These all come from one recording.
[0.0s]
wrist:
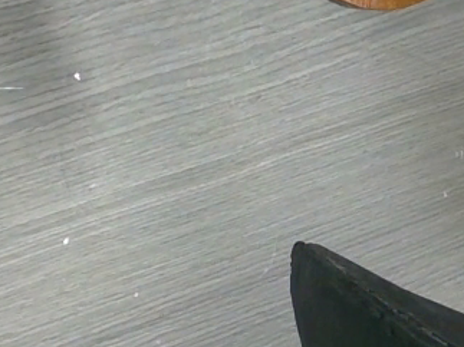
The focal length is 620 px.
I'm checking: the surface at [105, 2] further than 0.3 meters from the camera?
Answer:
no
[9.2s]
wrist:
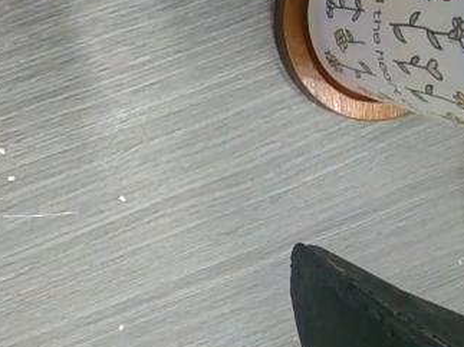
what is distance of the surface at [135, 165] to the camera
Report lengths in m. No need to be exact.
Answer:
0.31
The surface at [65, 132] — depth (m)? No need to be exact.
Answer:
0.29
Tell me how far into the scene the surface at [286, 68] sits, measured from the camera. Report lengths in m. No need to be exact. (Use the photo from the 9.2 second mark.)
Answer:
0.32
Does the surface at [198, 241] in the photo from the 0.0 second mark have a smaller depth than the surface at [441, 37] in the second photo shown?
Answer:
no
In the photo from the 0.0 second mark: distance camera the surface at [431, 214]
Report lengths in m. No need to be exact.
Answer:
0.36
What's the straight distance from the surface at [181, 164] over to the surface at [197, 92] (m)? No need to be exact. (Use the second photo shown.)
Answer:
0.04
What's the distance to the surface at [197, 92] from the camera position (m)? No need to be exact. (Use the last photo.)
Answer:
0.31
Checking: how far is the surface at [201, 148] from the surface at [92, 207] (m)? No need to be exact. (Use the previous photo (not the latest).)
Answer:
0.06
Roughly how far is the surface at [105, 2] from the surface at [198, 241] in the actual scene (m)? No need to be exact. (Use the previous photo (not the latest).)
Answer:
0.12
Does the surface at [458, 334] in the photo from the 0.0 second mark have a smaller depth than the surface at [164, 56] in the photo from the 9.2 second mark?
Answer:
yes
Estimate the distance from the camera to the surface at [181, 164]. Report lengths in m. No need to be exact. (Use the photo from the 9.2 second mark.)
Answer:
0.31
